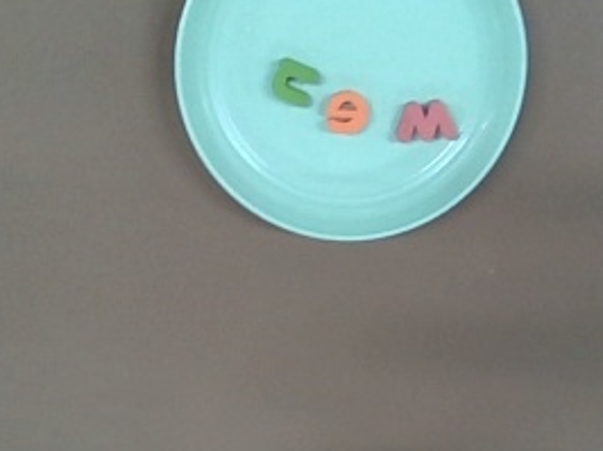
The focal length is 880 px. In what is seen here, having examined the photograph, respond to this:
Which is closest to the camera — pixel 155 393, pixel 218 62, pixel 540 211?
pixel 218 62

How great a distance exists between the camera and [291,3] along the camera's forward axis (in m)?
0.508

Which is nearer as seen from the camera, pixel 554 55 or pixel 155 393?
pixel 554 55

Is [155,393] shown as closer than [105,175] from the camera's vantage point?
No

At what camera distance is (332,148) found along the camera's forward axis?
0.535m

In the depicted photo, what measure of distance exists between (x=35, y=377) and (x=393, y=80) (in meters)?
0.305

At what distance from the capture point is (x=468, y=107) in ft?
1.724

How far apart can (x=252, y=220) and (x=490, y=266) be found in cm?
15.6

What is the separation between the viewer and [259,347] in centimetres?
58.1

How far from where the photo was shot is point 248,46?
515 millimetres

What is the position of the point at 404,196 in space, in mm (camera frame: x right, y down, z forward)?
(63, -17, 538)

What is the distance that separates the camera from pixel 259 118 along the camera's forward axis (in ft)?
1.732

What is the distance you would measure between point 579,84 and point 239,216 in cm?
22.2

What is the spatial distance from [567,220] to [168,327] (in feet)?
0.875

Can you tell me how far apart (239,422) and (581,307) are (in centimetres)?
24.4

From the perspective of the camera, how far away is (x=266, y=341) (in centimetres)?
58.0

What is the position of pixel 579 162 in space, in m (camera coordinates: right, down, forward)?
(0.173, -0.039, 0.542)

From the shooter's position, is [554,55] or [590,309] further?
[590,309]

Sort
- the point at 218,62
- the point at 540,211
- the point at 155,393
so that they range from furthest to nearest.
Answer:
the point at 155,393
the point at 540,211
the point at 218,62

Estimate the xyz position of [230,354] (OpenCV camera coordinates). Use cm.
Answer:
(-4.7, 8.7, 58.2)

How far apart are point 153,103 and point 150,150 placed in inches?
1.14

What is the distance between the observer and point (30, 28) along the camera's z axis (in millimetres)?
515

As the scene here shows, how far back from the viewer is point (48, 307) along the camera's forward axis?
571mm
